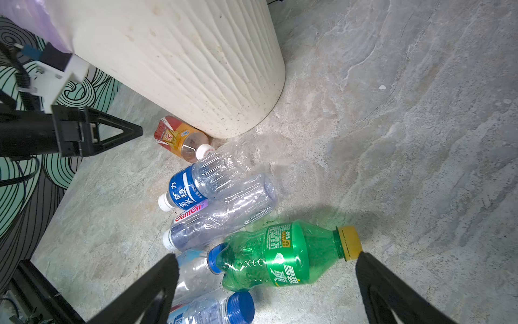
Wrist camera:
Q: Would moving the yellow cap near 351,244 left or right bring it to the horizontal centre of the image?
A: Left
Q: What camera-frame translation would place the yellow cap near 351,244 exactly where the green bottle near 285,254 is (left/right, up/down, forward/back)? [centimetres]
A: 6 centimeters to the left / 1 centimeter down / 0 centimeters forward
